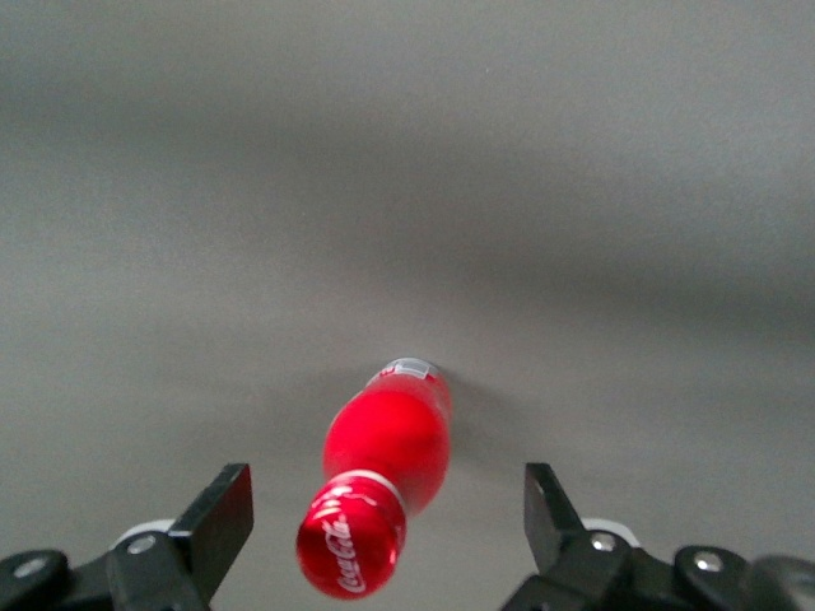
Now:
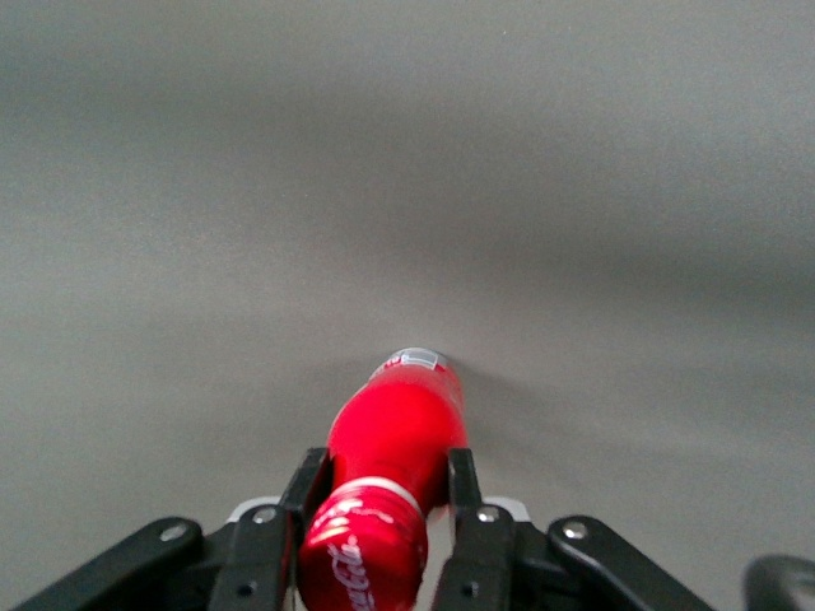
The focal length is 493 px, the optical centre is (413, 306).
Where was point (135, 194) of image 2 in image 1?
[145, 208]
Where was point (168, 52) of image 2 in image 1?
[180, 80]
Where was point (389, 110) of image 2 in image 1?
[381, 137]
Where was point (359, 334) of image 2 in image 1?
[350, 342]
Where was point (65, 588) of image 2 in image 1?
on the gripper
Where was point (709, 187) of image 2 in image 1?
[672, 214]
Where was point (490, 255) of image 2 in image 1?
[472, 271]
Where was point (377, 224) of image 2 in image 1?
[368, 241]
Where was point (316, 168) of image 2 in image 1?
[313, 189]
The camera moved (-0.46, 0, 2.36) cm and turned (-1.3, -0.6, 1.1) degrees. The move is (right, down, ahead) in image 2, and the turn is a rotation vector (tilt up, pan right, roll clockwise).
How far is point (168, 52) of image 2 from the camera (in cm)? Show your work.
In image 1: (180, 80)
Lens distortion: small
With the camera's turn undone = (180, 80) rotated by (1.3, 0.6, -1.1) degrees = (179, 72)
Parallax in y = 72 - 52 = 20 px
Pixels from centre = 72 - 306 = -234 px
Depth = (focal length * move down - pixels from centre * move ahead) / parallax = (493 * 0 - (-234) * 2.36) / 20 = (0 - (-552.24)) / 20 = 552.24 / 20 = 27.6 cm
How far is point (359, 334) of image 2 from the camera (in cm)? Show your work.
In image 1: (350, 342)
Lens distortion: small
With the camera's turn undone = (350, 342) rotated by (1.3, 0.6, -1.1) degrees = (356, 332)
Parallax in x = 356 - 359 = -3 px, too small to triangulate
Estimated depth: about 27.5 cm
